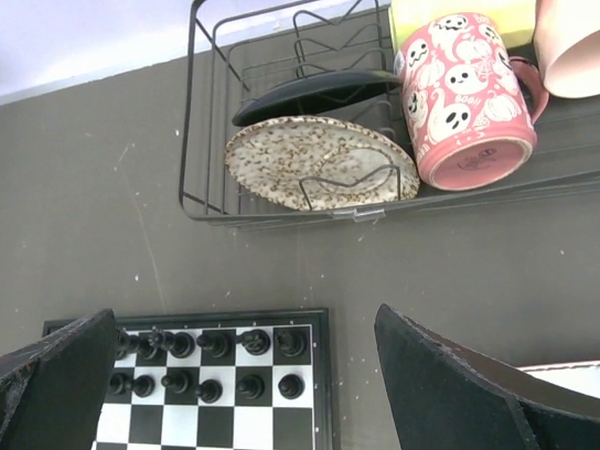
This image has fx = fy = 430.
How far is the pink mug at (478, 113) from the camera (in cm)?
34.2
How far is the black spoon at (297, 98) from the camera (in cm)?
33.9
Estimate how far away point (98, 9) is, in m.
0.527
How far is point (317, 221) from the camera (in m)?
0.414
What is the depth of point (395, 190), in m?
0.386
